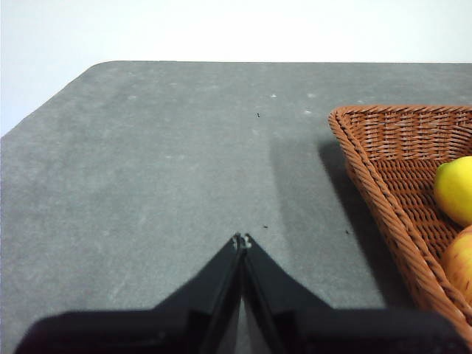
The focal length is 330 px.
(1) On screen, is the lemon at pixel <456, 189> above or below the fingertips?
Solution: Above
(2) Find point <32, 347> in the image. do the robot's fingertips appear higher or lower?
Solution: Higher
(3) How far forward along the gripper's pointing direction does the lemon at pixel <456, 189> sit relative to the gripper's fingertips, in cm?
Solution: 13.7 cm
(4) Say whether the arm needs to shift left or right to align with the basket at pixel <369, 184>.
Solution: Right
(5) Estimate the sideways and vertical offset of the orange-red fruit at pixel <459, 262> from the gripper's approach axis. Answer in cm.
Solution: Right by 13.5 cm, down by 5.1 cm
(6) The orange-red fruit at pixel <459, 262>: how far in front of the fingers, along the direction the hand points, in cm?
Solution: 6.2 cm
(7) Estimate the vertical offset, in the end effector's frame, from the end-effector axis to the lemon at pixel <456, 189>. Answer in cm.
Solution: Down by 3.3 cm
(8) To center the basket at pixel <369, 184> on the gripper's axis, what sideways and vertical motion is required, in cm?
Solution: Right by 9.6 cm, down by 2.2 cm
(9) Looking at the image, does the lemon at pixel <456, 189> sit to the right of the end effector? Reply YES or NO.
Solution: YES
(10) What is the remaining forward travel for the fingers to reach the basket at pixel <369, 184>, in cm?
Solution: 12.0 cm
